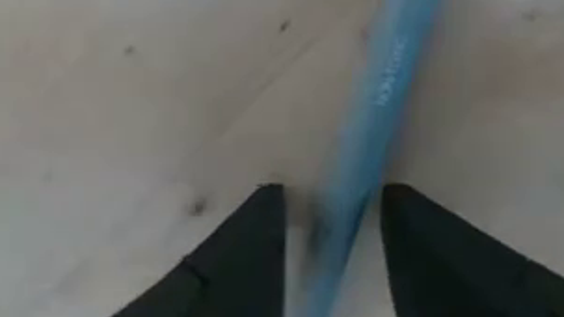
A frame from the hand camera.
- Is the gap between the camera and the blue crayon at [362, 142] smaller than 5 centimeters? Answer in JSON.
- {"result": false}
- Is the gap between the camera and the spot at [172, 88] smaller than 4.6 centimeters? Answer in JSON.
- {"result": false}
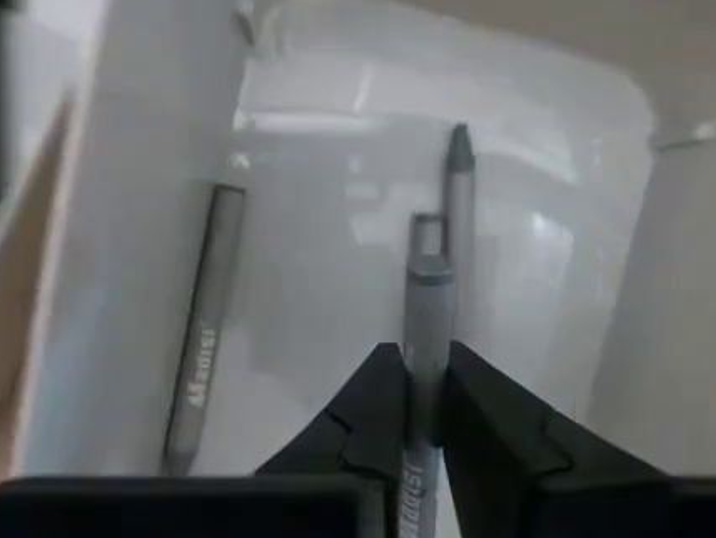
- Is the gap between the camera and the slim grey pen at [424, 385] smaller than 20 centimeters? Answer in JSON.
- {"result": true}
- Is the gap between the camera and the spot at [388, 204] smaller than 8 centimeters? Answer in JSON.
- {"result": false}
